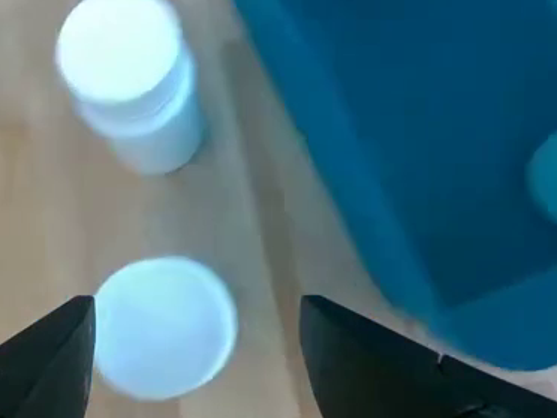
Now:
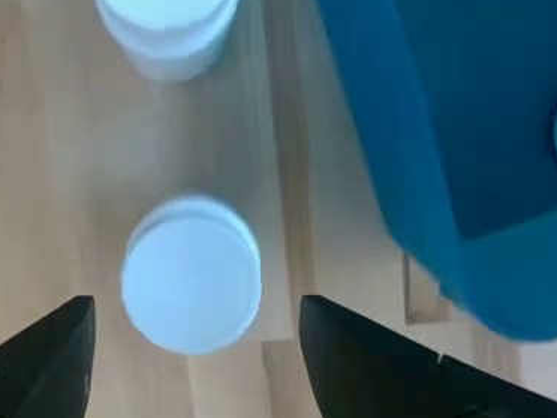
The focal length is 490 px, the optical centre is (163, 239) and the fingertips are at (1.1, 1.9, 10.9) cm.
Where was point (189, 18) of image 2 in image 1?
[142, 90]
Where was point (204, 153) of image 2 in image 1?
[194, 239]
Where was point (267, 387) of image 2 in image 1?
out of view
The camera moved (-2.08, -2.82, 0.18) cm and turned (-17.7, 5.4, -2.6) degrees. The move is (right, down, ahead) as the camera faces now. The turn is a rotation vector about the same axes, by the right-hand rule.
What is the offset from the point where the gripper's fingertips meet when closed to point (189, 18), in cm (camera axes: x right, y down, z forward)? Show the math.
Match in image 1: (142, 90)
Lens distortion: small
Without the rotation = (142, 90) rotated by (17.7, -5.4, 2.6) degrees = (100, -104)
Disparity in y = -104 - 18 = -122 px
Pixels from centre = -104 - 239 = -343 px
Depth = (focal length * move down - pixels from centre * move ahead) / disparity = (490 * (-2.82) - (-343) * 0.18) / (-122) = (-1381.8 - (-61.74)) / (-122) = -1320.06 / (-122) = 10.8 cm
Right of the camera = (x - centre x) * depth / focal length = (189 - 163) * 10.8 / 490 = 0.6 cm
Down from the camera = (y - centre y) * depth / focal length = (18 - 239) * 10.8 / 490 = -4.9 cm
Offset = (right, down, depth) - fingertips = (0.6, -4.9, 10.8) - (1.1, 1.9, 10.9) = (-0.5, -6.8, -0.1) cm
Between the fingers? no
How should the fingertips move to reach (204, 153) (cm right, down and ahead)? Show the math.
Match in image 1: (194, 239)
Lens distortion: small
Without the rotation = (194, 239) rotated by (17.7, -5.4, 2.6) degrees = (151, 83)
Disparity in y = 83 - 153 = -70 px
Pixels from centre = 83 - 239 = -156 px
Depth = (focal length * move down - pixels from centre * move ahead) / disparity = (490 * (-2.82) - (-156) * 0.18) / (-70) = (-1381.8 - (-28.08)) / (-70) = -1353.72 / (-70) = 19.3 cm
Right of the camera = (x - centre x) * depth / focal length = (204 - 163) * 19.3 / 490 = 1.6 cm
Down from the camera = (y - centre y) * depth / focal length = (153 - 239) * 19.3 / 490 = -3.4 cm
Offset = (right, down, depth) - fingertips = (1.6, -3.4, 19.3) - (1.1, 1.9, 10.9) = (0.5, -5.3, 8.4) cm
Between the fingers? no
